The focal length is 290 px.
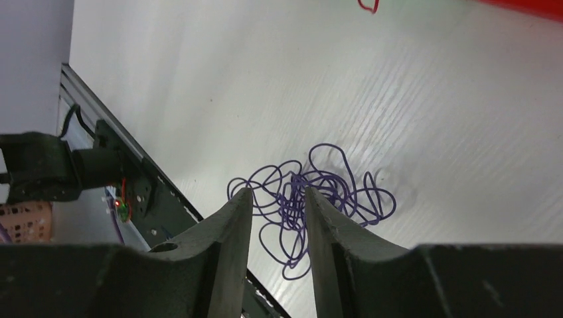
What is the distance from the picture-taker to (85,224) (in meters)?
0.599

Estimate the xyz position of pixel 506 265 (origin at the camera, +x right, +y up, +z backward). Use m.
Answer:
(0.026, -0.012, -0.033)

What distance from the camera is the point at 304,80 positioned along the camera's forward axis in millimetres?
246

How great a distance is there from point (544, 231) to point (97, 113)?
0.602 meters

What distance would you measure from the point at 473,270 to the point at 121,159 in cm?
48.9

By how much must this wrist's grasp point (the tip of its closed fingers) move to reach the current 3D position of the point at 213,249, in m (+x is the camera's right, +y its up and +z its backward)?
(-0.015, -0.006, 0.078)

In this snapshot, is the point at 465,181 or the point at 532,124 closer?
the point at 532,124

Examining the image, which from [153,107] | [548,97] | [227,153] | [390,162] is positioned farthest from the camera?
[153,107]

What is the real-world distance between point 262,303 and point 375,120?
224 millimetres

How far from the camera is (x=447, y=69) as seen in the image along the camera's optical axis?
0.182m

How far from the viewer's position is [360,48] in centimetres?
21.4

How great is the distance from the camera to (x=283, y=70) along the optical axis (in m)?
0.259

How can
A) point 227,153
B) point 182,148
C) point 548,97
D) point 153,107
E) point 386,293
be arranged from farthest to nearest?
point 153,107, point 182,148, point 227,153, point 548,97, point 386,293

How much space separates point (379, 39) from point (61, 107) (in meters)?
0.692

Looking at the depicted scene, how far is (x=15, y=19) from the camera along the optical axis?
51.5 cm

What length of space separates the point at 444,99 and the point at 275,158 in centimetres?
14.7

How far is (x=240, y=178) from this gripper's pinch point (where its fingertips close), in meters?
0.164

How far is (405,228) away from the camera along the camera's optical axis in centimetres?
20.8

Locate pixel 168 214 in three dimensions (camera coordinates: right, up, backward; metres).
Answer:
(-0.154, -0.075, -0.397)

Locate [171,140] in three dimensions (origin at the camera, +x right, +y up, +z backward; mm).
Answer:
(-143, 25, -379)

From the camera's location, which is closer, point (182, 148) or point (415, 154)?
point (415, 154)

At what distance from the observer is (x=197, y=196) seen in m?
0.358

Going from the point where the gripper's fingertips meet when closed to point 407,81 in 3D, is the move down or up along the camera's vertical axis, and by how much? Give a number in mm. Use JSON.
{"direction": "up", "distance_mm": 71}

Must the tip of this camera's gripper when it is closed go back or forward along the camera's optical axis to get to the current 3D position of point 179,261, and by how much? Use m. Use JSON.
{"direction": "back", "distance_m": 0.105}

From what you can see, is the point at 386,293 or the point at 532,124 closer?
the point at 386,293

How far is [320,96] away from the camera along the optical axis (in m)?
0.239

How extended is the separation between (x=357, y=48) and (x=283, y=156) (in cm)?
11.1
